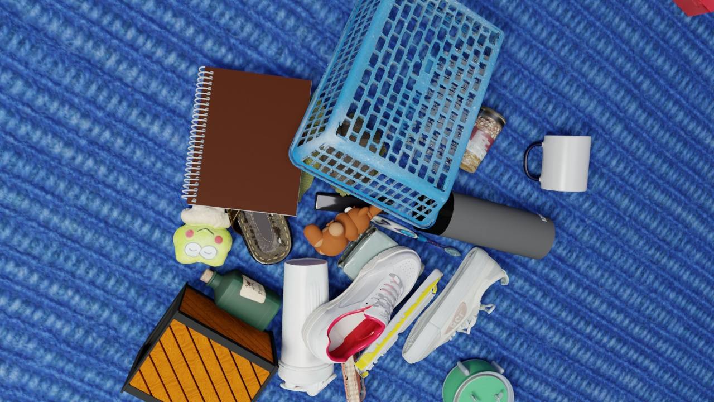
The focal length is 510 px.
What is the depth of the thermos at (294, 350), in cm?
85.9
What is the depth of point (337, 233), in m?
0.82
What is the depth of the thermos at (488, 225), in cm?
90.8
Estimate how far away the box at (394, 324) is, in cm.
86.8
